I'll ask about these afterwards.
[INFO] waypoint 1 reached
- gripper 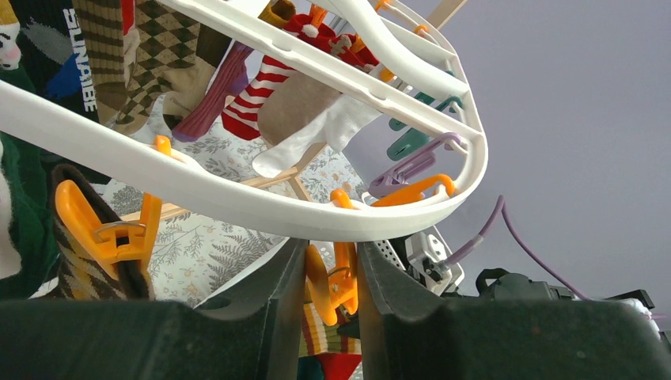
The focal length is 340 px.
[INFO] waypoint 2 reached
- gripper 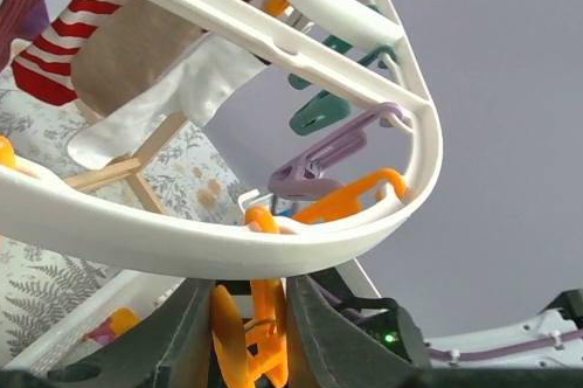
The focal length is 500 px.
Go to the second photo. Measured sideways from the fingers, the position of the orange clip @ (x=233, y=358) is 0.4 cm to the left.
